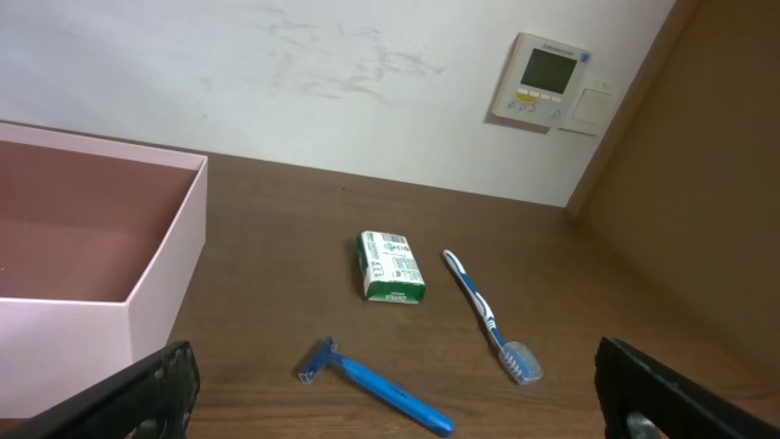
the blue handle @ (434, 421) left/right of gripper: right
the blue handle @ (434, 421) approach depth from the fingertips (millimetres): 120
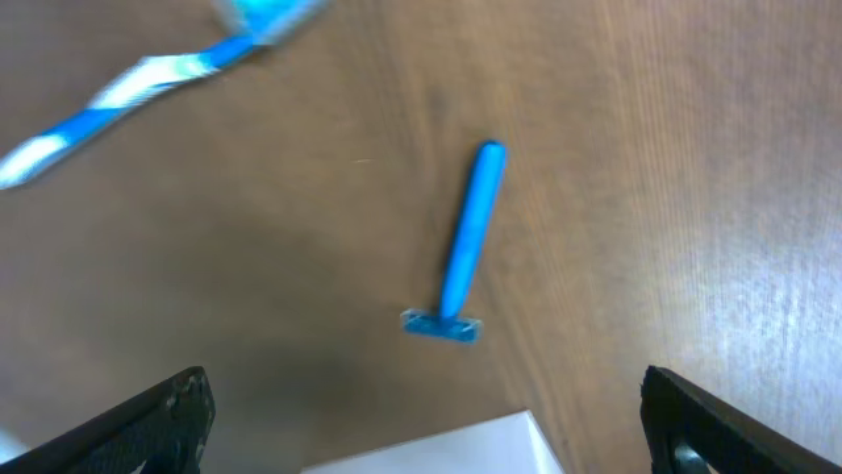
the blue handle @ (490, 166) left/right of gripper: right
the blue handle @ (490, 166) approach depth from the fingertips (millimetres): 117
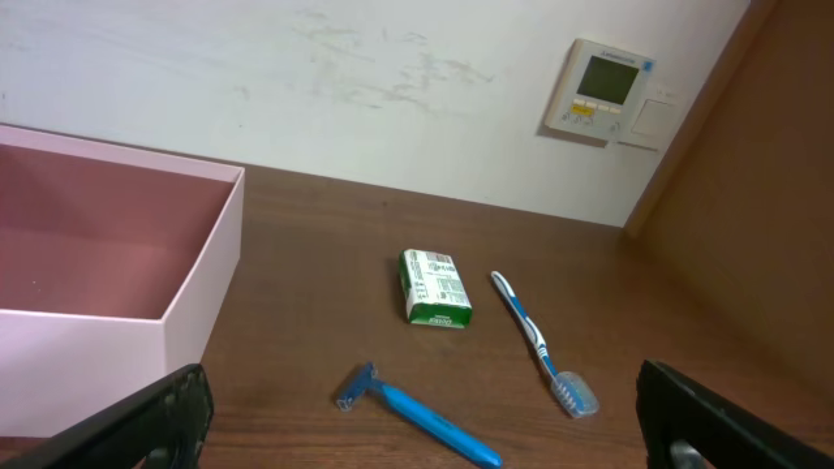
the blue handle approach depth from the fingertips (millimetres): 141
